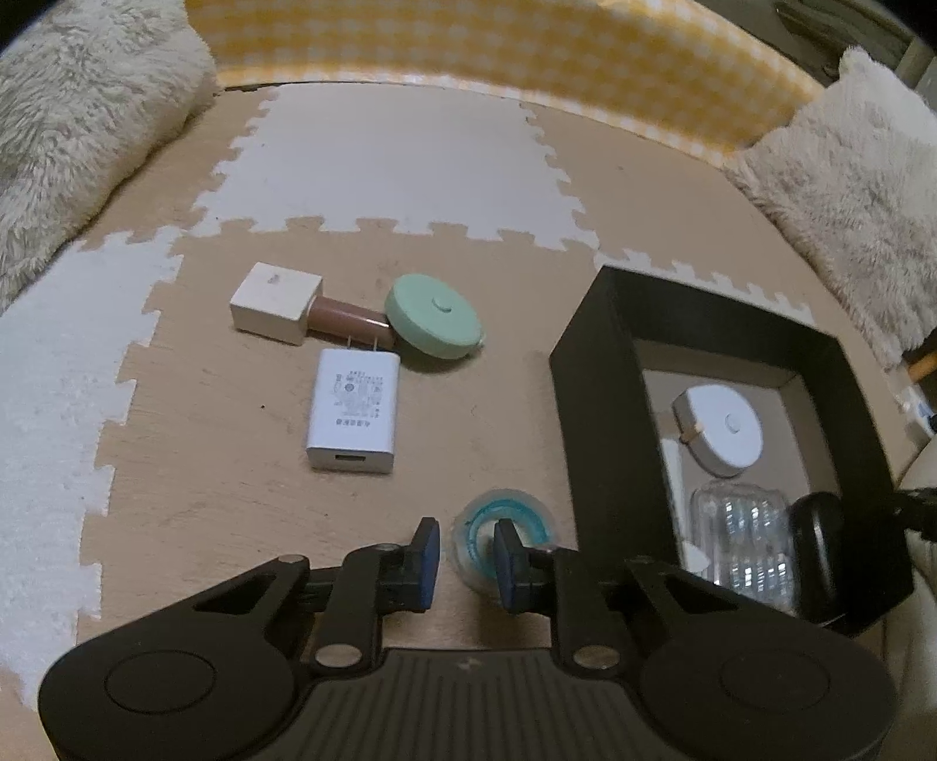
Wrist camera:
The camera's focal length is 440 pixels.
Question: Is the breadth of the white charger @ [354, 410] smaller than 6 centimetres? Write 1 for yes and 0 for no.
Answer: 1

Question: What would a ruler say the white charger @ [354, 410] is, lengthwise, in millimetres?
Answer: About 52 millimetres.

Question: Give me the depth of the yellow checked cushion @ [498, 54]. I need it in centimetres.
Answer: About 35.7 centimetres.

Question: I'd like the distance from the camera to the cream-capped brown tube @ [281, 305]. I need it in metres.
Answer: About 0.189 metres.

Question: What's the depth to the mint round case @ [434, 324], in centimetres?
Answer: About 19.6 centimetres.

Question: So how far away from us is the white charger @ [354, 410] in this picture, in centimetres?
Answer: About 17.0 centimetres.

